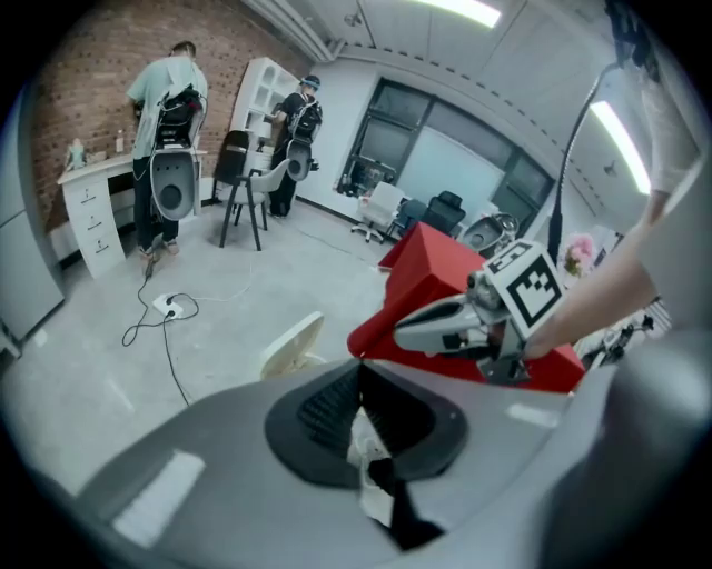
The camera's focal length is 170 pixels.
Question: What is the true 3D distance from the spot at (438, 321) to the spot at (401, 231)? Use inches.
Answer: 77.1in

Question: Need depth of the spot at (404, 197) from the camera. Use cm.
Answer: 276.3cm

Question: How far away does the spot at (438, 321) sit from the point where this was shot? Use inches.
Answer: 7.1in

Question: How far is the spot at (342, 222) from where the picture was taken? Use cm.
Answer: 275.8cm

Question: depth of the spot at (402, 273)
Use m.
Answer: 0.556m

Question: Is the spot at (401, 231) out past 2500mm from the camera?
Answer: no

